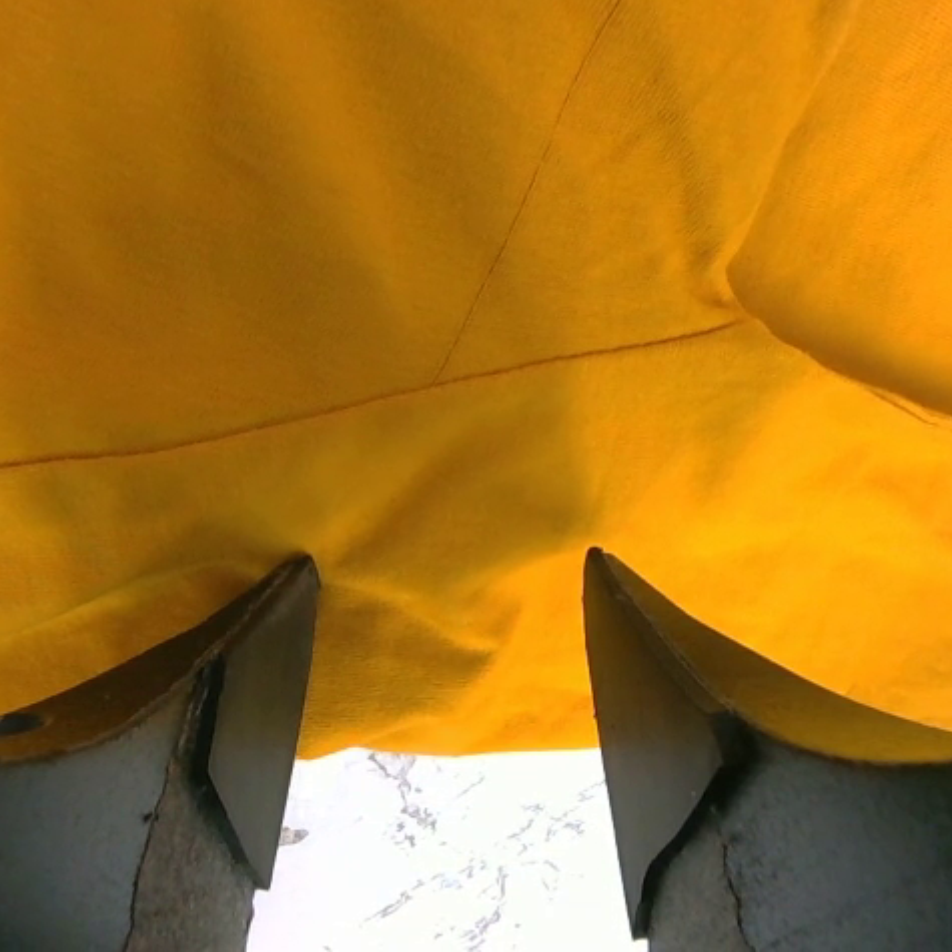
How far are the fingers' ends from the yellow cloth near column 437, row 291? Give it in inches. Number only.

2.1

